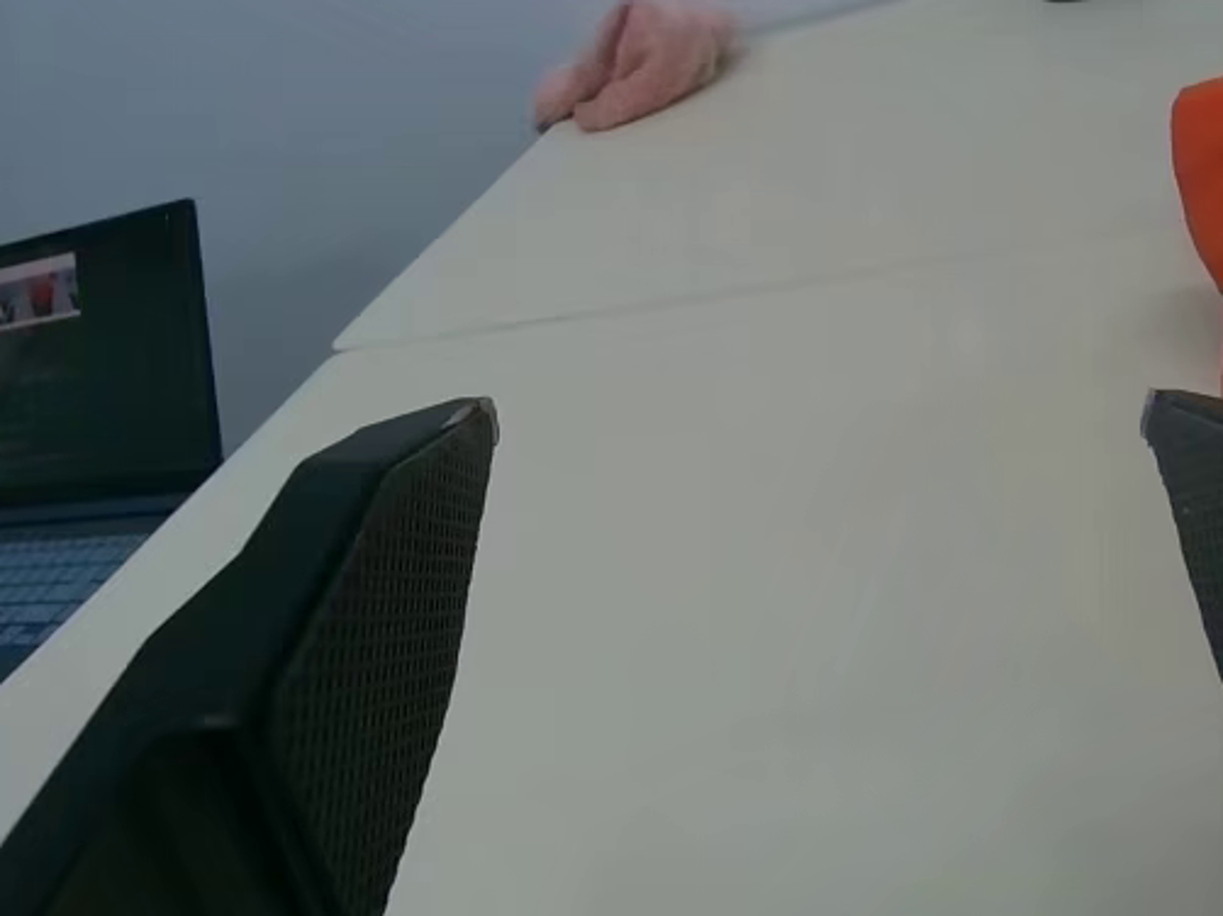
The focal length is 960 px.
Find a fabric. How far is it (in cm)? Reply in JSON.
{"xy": [661, 49], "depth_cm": 62.5}
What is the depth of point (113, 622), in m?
0.30
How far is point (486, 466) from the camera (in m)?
0.10
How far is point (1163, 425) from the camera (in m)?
0.10
